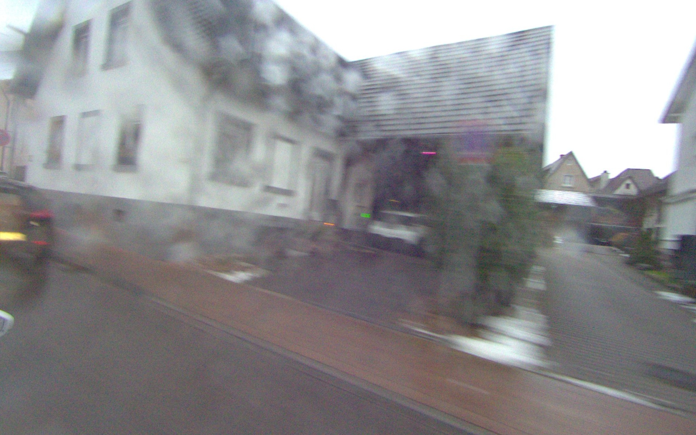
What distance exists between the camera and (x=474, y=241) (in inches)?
195

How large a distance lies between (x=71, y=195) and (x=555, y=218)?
24.9 meters

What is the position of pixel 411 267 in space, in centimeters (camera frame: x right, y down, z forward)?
(176, 109, 1007)

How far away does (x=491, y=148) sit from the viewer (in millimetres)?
4782

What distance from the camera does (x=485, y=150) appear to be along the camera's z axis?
15.7 feet

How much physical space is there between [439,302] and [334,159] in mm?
7445

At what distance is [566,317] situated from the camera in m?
6.85

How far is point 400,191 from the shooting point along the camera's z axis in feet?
57.2

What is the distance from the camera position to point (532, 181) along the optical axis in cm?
504

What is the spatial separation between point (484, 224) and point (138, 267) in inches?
263

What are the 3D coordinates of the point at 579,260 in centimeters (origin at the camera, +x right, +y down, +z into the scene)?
(1198, 166, 1864)

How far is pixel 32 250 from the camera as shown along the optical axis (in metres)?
6.83

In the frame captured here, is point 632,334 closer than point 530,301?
Yes

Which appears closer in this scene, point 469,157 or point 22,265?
point 469,157

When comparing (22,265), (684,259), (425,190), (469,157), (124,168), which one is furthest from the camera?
(425,190)

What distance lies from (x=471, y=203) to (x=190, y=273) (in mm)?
5726

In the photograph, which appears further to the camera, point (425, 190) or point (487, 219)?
point (425, 190)

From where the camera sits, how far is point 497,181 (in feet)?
16.0

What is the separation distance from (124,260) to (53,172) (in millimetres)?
6624

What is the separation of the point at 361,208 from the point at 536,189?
9.55 m

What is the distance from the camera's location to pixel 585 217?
3708 centimetres

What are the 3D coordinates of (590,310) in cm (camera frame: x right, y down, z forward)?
(514, 171, 764)

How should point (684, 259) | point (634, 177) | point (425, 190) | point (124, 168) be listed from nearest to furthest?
point (124, 168) → point (684, 259) → point (425, 190) → point (634, 177)
